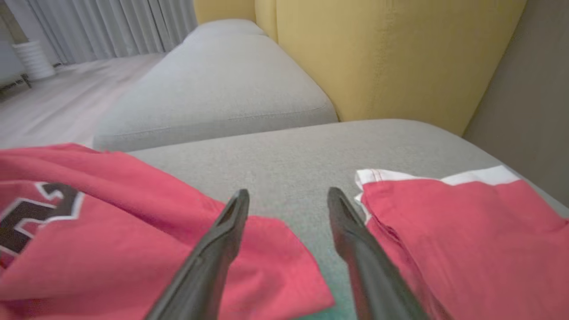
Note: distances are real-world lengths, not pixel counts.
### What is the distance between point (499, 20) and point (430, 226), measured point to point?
~0.495 m

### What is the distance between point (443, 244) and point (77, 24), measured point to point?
~4.055 m

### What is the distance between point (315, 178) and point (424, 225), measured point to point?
~0.115 m

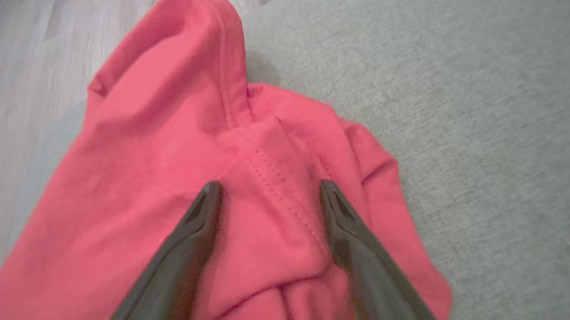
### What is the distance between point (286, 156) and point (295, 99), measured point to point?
~0.045 m

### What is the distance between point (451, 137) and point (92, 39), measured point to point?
~1.350 m

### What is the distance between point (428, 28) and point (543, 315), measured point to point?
~0.164 m

